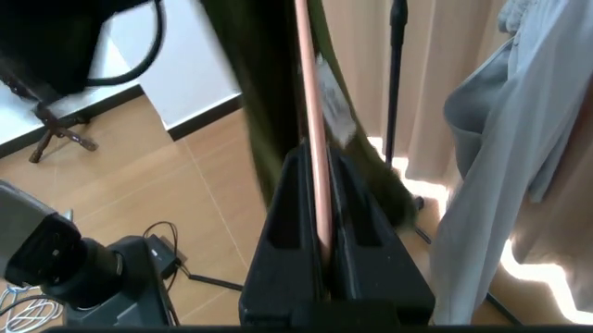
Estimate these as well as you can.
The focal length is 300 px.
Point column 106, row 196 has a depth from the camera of 1.77 m.
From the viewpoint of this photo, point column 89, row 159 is 2.08 m away.
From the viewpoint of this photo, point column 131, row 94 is 2.54 m away.
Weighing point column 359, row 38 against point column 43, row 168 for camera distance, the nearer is point column 359, row 38.
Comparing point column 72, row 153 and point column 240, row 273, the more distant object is point column 72, row 153.
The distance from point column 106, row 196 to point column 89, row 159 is 0.49 m.
